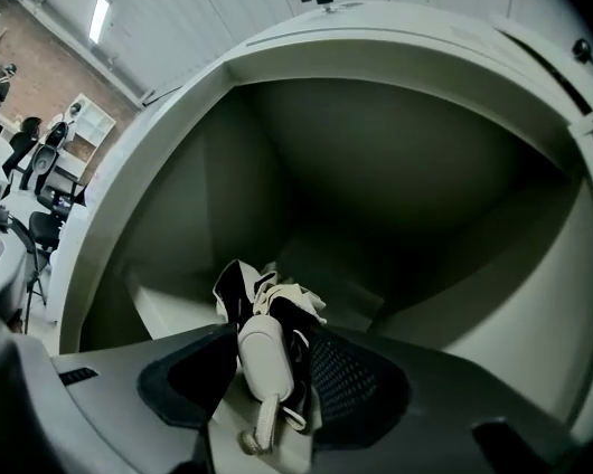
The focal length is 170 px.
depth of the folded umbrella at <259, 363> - 3.2 inches.
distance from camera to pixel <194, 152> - 5.9 inches.
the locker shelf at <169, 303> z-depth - 5.0 inches.
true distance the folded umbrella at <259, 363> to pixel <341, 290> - 13.2 inches.
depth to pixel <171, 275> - 7.1 inches.
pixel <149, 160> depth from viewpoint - 3.7 inches.
